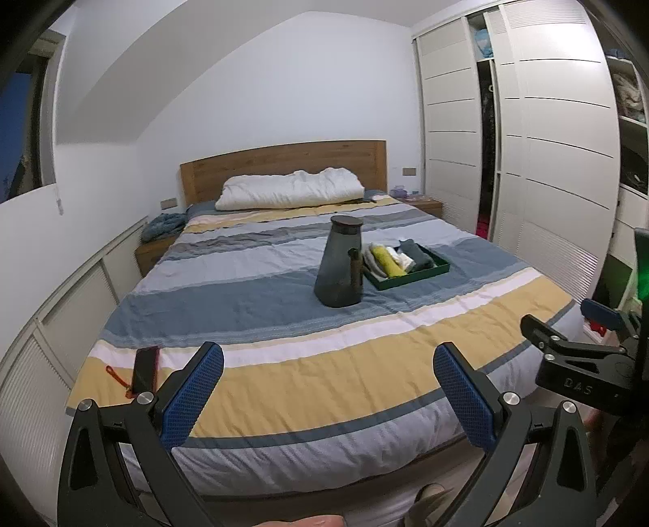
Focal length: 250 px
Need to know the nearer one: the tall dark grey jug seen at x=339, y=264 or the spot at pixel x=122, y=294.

tall dark grey jug seen at x=339, y=264

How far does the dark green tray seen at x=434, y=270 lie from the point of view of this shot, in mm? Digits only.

758

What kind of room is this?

It is a bedroom with white walls.

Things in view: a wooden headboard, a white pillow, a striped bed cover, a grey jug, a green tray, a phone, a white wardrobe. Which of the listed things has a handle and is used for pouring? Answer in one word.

Jug

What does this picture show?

A two-jawed gripper faces a bed with a striped cover, on which a grey jug, a phone and a green tray of rolled cloth-like items are resting.

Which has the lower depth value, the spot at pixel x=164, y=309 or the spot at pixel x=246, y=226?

spot at pixel x=164, y=309

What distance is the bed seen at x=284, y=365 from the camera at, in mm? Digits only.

500

